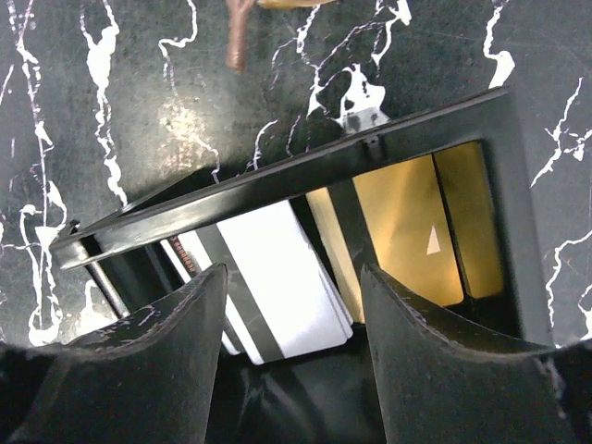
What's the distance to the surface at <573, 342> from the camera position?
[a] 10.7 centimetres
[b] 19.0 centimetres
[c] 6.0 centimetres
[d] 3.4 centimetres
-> [b] 19.0 centimetres
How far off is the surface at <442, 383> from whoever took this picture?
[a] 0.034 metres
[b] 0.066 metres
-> [b] 0.066 metres
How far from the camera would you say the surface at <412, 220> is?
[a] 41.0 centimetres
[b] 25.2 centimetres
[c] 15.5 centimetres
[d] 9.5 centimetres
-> [c] 15.5 centimetres
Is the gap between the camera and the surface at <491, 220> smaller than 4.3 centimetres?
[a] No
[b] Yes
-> [a] No
